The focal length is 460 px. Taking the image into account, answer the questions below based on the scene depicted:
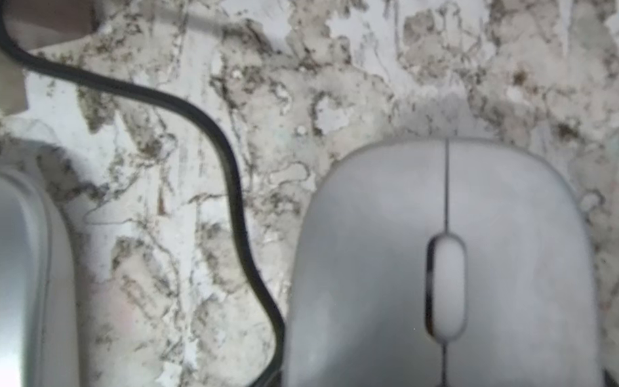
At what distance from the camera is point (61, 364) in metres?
0.13

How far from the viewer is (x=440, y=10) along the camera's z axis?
0.303 ft

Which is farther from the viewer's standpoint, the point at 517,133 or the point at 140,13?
the point at 140,13

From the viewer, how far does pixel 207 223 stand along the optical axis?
4.90 inches

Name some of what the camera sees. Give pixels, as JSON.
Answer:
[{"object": "grey mouse", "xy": [444, 245]}, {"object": "loose cable", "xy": [232, 174]}]

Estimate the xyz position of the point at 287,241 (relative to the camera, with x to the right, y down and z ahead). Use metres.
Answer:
(-0.004, 0.010, 0.116)

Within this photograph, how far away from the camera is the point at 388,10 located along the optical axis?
9.7 cm

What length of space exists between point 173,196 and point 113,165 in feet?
0.06

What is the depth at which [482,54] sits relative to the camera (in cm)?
9.0

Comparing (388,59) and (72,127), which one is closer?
(388,59)

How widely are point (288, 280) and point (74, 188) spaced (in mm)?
63

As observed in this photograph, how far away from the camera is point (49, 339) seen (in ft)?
0.42

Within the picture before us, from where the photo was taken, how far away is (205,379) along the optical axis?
0.431 feet

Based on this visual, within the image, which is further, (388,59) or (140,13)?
(140,13)

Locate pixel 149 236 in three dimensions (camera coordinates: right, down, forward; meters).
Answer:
(-0.038, 0.009, 0.132)

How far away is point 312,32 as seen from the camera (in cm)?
10.6
